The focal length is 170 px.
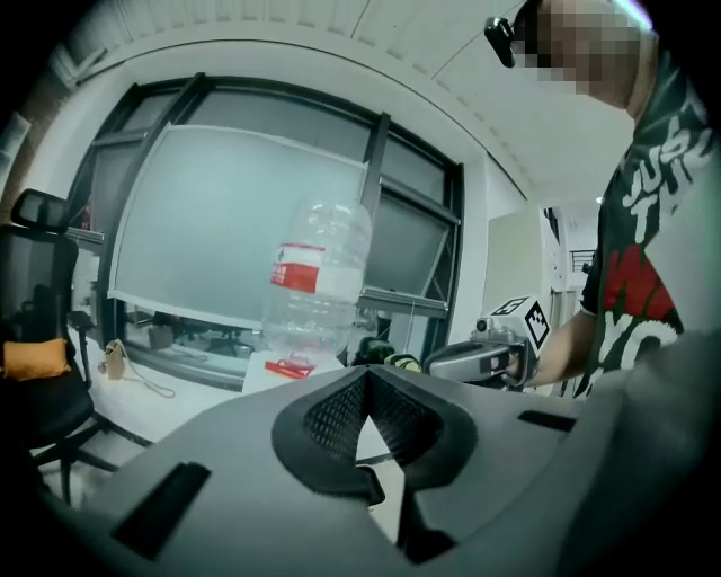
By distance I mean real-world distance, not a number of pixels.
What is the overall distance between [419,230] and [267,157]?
48.22 inches

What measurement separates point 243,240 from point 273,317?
0.737m

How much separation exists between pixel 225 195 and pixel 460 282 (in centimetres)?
175.4

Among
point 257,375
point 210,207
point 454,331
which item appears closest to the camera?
point 257,375

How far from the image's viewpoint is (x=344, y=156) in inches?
41.80

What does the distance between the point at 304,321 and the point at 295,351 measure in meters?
0.087

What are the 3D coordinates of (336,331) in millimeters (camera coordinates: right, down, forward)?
(-64, 124, 441)

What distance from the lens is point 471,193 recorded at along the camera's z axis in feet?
3.988

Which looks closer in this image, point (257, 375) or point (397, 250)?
point (257, 375)

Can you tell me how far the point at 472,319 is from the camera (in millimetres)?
1111

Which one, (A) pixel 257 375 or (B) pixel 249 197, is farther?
(B) pixel 249 197

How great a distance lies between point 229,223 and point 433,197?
1.586m

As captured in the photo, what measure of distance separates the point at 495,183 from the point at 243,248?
2.058 metres

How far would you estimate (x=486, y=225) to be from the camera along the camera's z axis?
42.86 inches

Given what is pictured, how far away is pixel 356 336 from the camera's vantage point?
1229mm

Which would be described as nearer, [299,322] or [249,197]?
[299,322]

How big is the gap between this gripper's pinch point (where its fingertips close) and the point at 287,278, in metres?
0.340

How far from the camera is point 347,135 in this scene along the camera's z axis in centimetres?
108.2

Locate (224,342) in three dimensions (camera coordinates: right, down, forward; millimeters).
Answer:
(-867, 362, 889)

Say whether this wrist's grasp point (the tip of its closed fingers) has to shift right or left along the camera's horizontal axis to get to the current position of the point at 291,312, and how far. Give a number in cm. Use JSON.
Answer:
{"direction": "left", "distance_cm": 17.5}

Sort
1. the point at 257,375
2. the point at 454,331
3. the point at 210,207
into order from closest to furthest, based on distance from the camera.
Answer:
the point at 257,375
the point at 210,207
the point at 454,331

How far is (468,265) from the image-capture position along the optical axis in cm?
121.3

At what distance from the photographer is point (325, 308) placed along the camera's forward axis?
0.412 meters

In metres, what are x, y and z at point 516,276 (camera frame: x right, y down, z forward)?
(0.989, -0.056, 0.856)

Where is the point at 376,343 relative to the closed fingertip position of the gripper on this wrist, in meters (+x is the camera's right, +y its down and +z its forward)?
(0.118, 0.393, 1.160)

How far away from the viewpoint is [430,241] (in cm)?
135.5

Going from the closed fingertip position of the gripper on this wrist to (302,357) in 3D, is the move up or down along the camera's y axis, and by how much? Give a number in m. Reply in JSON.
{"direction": "down", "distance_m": 0.136}
